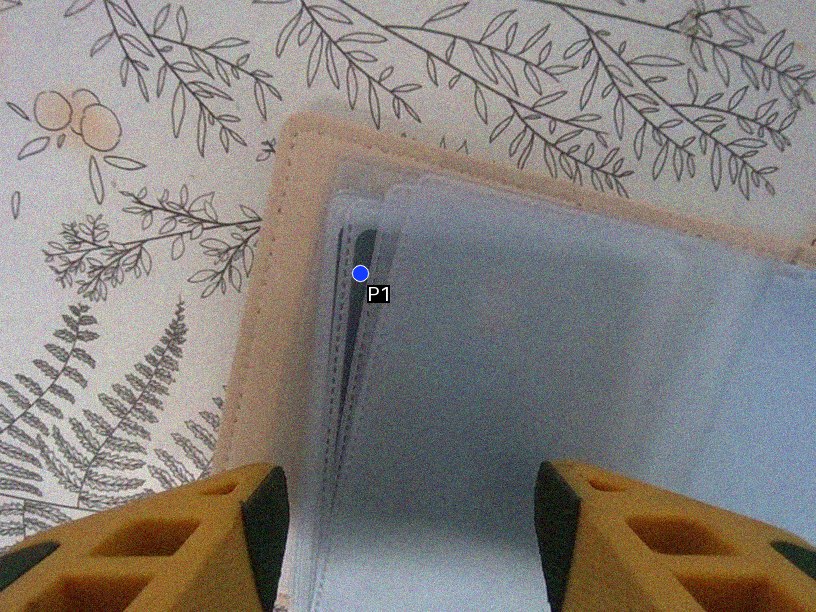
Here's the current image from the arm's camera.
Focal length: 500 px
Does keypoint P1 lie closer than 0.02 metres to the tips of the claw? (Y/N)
N

